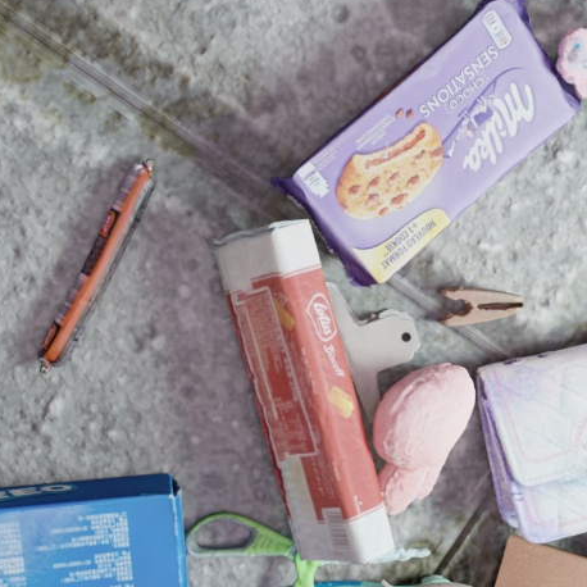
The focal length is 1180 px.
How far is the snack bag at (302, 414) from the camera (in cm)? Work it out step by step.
Edge pixels: (263, 227), (355, 564)
Actual size ≈ 22.7 cm
Size in the image = √((355 − 263)² + (564 − 227)²) = 349 px
Depth = focal length × actual size / size in the image = 1180 × 22.7 / 349 = 76.8 cm
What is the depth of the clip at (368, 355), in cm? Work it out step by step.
Edge pixels: (327, 284), (370, 428)
Actual size ≈ 10.3 cm
Size in the image = √((370 − 327)² + (428 − 284)²) = 150 px
Depth = focal length × actual size / size in the image = 1180 × 10.3 / 150 = 81.0 cm
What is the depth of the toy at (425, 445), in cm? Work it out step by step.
Edge pixels: (466, 368), (387, 512)
Actual size ≈ 11.0 cm
Size in the image = √((466 − 387)² + (512 − 368)²) = 164 px
Depth = focal length × actual size / size in the image = 1180 × 11.0 / 164 = 79.1 cm
